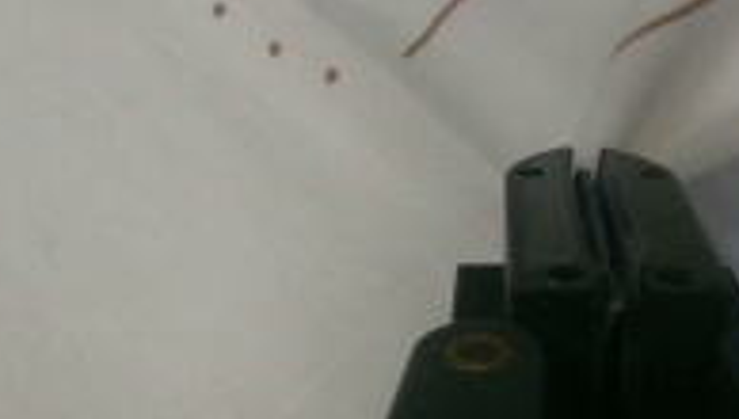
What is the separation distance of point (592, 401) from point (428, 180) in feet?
0.157

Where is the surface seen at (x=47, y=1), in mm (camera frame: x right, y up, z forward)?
(-57, 38, 159)

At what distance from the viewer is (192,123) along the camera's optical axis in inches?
5.67

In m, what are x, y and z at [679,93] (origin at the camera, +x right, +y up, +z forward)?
(0.046, 0.017, 0.118)

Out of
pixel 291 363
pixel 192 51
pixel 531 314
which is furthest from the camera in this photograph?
pixel 192 51

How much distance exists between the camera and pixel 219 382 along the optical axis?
0.115 metres

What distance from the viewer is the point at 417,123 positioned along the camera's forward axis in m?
0.125

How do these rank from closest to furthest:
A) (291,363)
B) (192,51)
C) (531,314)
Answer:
(531,314) → (291,363) → (192,51)

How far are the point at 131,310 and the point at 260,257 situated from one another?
0.025m

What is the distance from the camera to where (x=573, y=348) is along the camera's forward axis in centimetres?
7.7

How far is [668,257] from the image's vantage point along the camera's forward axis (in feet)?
0.254

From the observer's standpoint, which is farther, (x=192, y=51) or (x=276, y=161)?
(x=192, y=51)

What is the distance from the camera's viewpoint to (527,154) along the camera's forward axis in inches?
4.73

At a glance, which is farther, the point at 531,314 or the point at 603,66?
the point at 603,66

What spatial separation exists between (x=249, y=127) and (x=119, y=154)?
0.021 metres

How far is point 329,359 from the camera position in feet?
0.349

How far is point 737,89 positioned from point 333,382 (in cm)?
7.2

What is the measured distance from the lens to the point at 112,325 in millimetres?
132

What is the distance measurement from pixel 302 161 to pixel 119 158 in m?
0.037

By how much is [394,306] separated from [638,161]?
36 mm

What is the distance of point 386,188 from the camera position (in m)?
0.118

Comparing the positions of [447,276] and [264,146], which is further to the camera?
[264,146]

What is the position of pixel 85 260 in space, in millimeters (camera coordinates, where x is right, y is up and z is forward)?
(-43, -8, 136)
